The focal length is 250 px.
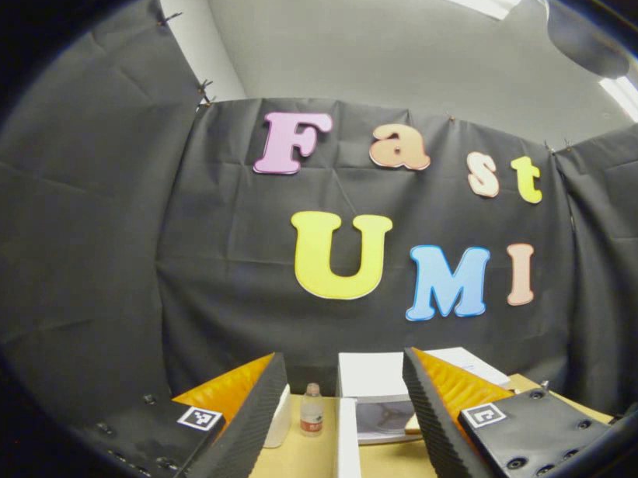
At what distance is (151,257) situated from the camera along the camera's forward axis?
740 millimetres

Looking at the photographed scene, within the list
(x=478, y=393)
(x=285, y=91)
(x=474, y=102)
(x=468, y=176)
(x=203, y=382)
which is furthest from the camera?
(x=285, y=91)

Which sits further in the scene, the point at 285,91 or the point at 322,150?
the point at 285,91

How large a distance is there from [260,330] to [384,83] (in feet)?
8.288

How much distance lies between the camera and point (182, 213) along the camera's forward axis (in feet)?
2.738

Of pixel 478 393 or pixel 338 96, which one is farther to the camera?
pixel 338 96

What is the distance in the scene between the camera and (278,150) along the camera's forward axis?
0.938 meters

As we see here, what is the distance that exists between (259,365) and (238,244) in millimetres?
748

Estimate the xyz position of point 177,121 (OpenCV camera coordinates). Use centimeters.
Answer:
(-62.2, -56.7, 82.6)

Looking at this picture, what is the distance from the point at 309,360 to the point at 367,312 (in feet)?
0.903

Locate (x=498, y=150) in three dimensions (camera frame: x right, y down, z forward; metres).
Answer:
(0.907, -0.528, 0.956)

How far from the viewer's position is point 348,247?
85.2cm

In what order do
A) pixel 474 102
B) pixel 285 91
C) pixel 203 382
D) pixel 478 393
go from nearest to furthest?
1. pixel 478 393
2. pixel 203 382
3. pixel 474 102
4. pixel 285 91

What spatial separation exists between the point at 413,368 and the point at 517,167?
1352 millimetres

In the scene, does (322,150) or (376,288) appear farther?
(322,150)

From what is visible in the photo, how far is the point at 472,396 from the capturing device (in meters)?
0.073

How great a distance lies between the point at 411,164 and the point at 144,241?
1.066 meters

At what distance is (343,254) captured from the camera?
84.5cm

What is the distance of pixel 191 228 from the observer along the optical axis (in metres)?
0.826

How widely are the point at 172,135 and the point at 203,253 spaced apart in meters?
0.578

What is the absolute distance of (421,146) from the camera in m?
0.940

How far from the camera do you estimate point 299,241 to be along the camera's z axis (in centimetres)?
84.1

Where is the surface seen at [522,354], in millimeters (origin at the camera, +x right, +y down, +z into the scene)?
(929, 617, 738)
